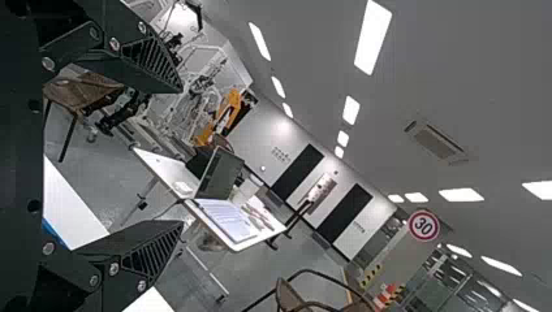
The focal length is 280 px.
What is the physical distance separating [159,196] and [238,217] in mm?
1845

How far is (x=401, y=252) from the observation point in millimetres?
7284

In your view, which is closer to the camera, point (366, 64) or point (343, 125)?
point (366, 64)

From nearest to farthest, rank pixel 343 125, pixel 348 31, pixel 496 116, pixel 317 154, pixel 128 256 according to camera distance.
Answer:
1. pixel 128 256
2. pixel 496 116
3. pixel 348 31
4. pixel 343 125
5. pixel 317 154

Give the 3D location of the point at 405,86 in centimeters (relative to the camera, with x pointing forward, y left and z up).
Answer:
(342.2, -152.0, 83.1)

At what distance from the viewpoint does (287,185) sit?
9230mm

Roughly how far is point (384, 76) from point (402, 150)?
6.737ft

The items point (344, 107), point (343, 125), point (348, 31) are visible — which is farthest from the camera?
point (343, 125)

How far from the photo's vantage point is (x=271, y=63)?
6.567m

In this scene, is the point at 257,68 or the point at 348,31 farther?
the point at 257,68

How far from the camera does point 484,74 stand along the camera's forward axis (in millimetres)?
2388

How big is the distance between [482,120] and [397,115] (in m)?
1.364

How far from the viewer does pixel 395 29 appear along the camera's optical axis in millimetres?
2749

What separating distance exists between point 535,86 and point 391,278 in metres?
6.344

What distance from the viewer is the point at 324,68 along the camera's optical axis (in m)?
4.723

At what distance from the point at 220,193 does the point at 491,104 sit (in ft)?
8.768

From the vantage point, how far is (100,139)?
2889mm

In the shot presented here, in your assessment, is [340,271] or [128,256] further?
[340,271]

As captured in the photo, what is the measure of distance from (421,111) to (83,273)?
405.4 centimetres

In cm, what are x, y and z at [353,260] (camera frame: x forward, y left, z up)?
(938.5, -243.0, -354.0)

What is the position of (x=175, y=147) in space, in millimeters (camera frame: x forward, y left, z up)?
(4801, 1791, 121)

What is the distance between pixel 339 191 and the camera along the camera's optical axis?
949.6 centimetres

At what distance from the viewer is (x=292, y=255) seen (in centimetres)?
507.9
